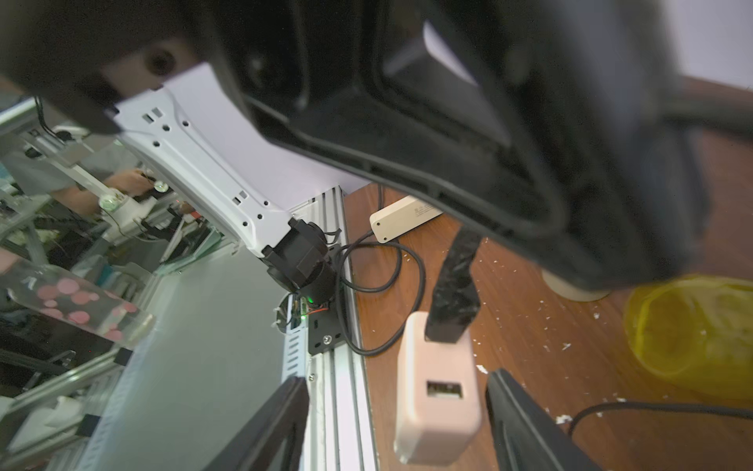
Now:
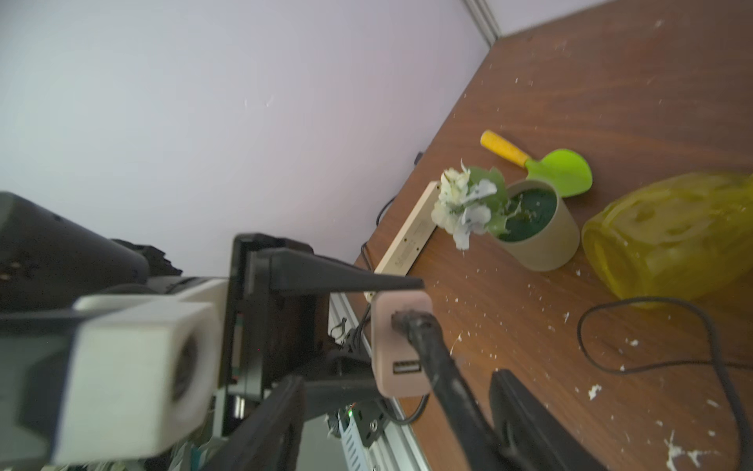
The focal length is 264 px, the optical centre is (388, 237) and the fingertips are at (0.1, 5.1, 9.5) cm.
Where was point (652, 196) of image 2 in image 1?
[738, 293]
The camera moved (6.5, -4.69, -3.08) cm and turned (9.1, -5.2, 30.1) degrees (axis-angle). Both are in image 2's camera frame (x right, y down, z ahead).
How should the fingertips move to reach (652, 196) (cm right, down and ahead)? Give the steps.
Same point in image 1: (738, 293)
Lens distortion: small
Corrected for the turn = (738, 293) rotated by (-9.1, 5.2, -30.1) degrees = (797, 129)
Shift in x = 797 - 652 = 145 px
Pixels from centre = 797 - 388 = 409 px
Depth = (focal length * move right - pixels from centre * move ahead) / shift = (264 * 6.5 - 409 * (-3.08)) / 145 = (1716 - (-1259.72)) / 145 = 2975.72 / 145 = 20.5 cm
Right of the camera: about 20.5 cm
Down from the camera: about -3.0 cm
From the fingertips = (right, down, depth) - fingertips = (20.5, -3.0, 20.5) - (0.1, 5.1, 9.5) = (20.4, -8.1, 11.0) cm
Would the fingertips close on that exact spot? no
